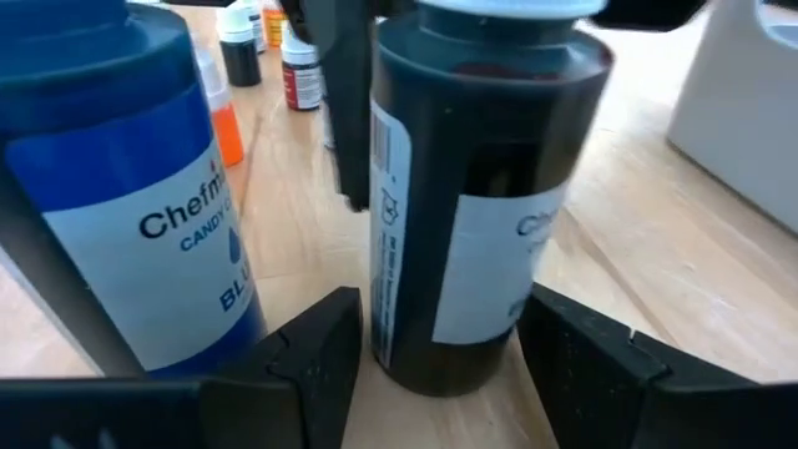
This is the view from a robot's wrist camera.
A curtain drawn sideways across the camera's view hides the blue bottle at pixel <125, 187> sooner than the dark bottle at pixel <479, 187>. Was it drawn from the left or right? Left.
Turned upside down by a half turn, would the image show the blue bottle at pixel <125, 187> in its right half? Yes.
